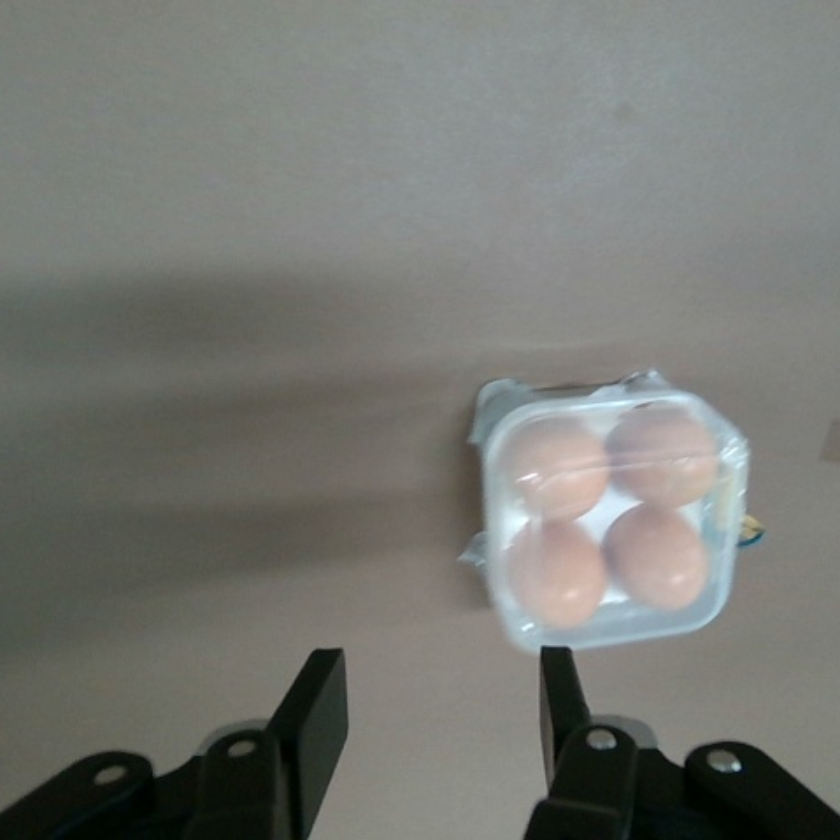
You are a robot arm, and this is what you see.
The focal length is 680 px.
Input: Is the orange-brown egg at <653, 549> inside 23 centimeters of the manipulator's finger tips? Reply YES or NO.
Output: YES.
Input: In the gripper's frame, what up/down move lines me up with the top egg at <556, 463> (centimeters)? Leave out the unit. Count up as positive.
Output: 4.0
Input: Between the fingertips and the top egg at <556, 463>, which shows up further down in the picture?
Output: The fingertips.
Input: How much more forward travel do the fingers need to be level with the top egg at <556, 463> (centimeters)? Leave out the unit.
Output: 9.4
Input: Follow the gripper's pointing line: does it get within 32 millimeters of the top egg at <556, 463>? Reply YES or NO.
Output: NO.
